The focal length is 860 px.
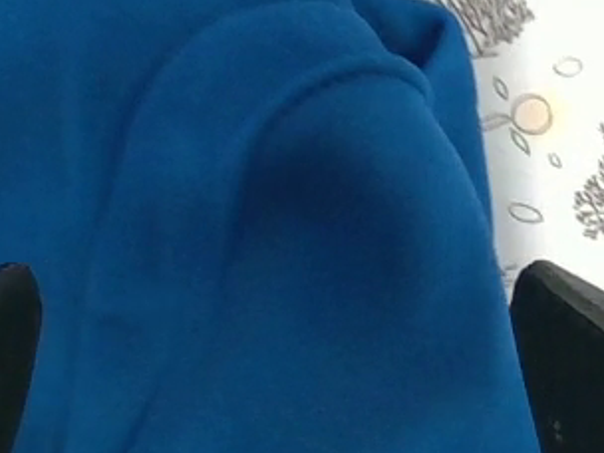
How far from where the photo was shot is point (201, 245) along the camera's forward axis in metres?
0.153

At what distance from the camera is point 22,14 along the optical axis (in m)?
0.154

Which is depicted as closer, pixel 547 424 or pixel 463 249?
pixel 547 424

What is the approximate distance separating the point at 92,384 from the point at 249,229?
4.4 cm

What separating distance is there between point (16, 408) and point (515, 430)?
0.093 meters

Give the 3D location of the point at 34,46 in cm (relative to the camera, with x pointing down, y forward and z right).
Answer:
(-3.3, 15.4, -4.9)

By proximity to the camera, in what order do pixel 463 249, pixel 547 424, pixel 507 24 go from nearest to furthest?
1. pixel 547 424
2. pixel 463 249
3. pixel 507 24

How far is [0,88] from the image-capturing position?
0.509ft

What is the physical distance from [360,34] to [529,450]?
3.43 inches

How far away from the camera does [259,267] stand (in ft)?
0.509

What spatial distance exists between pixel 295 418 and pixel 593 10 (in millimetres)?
114

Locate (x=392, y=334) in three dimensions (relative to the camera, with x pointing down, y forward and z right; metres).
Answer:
(0.020, 0.159, 0.016)

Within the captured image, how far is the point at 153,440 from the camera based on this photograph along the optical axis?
6.56 inches

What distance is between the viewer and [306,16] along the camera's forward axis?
0.155m

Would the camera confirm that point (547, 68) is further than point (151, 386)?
Yes

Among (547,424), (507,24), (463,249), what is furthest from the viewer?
(507,24)

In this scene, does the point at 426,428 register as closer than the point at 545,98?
Yes

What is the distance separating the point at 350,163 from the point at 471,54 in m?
0.062

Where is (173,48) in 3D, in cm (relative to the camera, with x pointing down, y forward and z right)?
(-3.3, 15.5, -2.3)

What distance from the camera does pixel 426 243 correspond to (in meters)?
0.153

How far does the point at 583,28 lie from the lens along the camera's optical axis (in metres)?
0.196

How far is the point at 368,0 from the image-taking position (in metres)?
0.187

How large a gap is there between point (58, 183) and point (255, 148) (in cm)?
3.8
